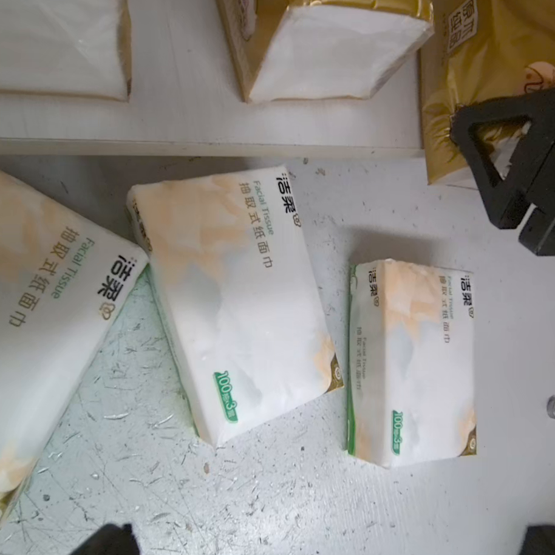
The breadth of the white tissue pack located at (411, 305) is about 9.2 cm.
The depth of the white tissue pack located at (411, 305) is 28.2 cm.
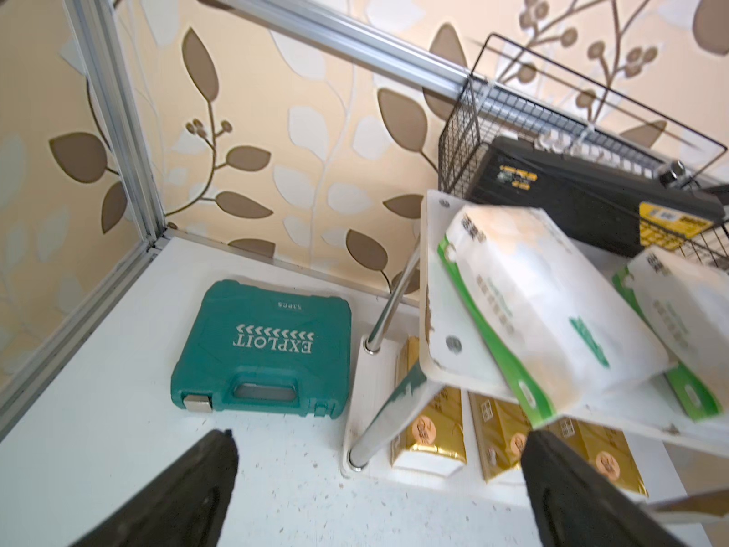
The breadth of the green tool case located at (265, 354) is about 24.1 cm.
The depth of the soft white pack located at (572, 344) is 16.2 cm.
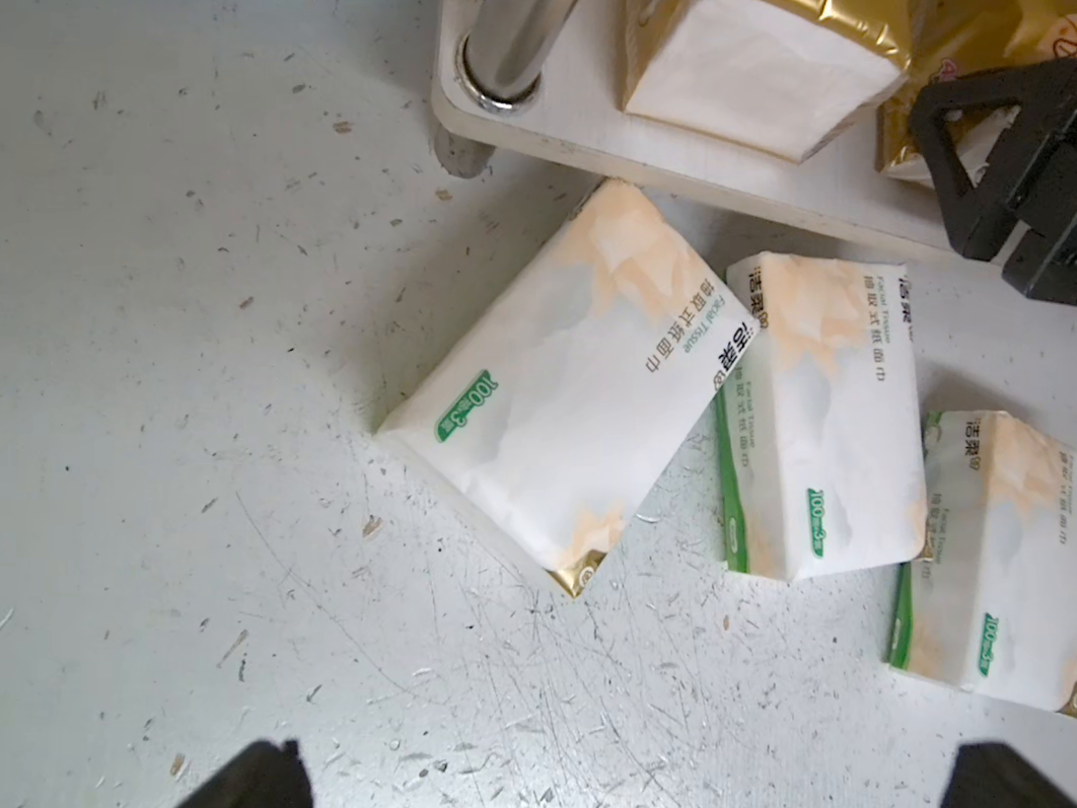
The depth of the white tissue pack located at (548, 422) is 23.9 cm.
